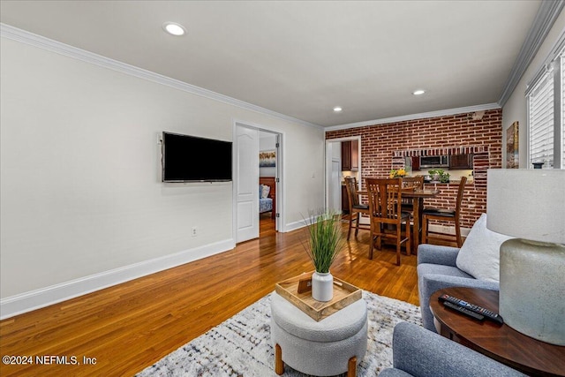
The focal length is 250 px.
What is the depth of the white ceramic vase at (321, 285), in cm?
146.6
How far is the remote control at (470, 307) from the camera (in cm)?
112.5
